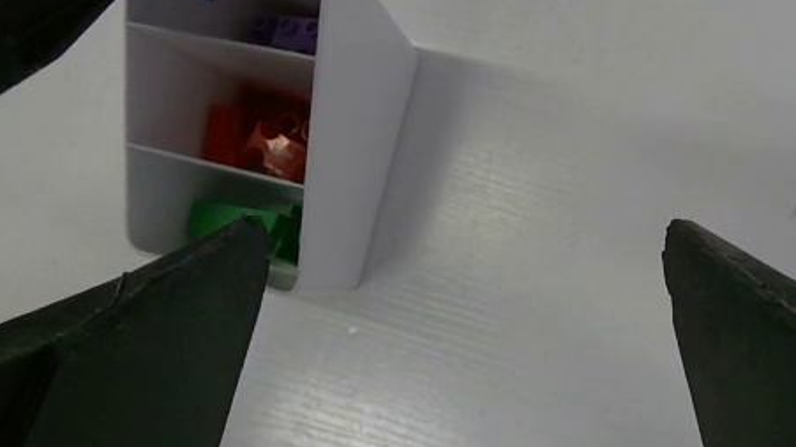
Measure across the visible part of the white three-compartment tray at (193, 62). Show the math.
Actual span: about 13.5 cm
Opposite edges: (127, 66), (400, 130)
Span in pixels = sqrt((400 - 127)^2 + (130 - 66)^2) = 280 px
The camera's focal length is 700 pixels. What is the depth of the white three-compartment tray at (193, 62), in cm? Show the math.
Depth = focal length * actual span / span in pixels = 700 * 13.5 / 280 = 33.8 cm
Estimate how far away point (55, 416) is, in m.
0.078
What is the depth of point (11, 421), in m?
0.071
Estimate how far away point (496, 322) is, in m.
0.355
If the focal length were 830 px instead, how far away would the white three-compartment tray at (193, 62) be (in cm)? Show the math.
Depth = focal length * actual span / span in pixels = 830 * 13.5 / 280 = 40.0 cm
